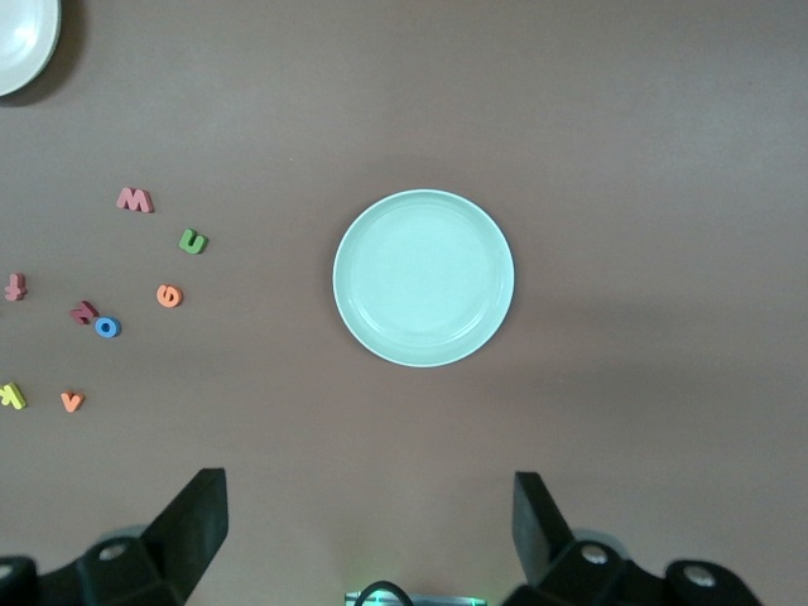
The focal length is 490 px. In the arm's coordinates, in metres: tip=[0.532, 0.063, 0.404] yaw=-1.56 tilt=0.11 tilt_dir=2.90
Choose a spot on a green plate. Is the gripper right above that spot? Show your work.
Green plate: at (422, 279)
Where the gripper would land: (403, 279)
Error right in the image ≈ 0.021 m
Error up in the image ≈ 0.000 m
Image right, in the arm's axes = (cos(yaw), sin(yaw)) = (cos(-1.56), sin(-1.56)) = (0.011, -1.000)
Image up, in the arm's axes = (-sin(yaw), cos(yaw)) = (1.000, 0.011)
Move = error right × image right + error up × image up = 0.021 × (0.011, -1.000) + 0.000 × (1.000, 0.011) = (0.000, -0.021) m
New position = tip + move = (0.532, 0.063) + (0.000, -0.021) = (0.532, 0.042) m
Length of the move = √(0.000² + (-0.021)²) = 0.021 m
Lined up (within 0.02 m)? 0.021 ≥ 0.02, so no
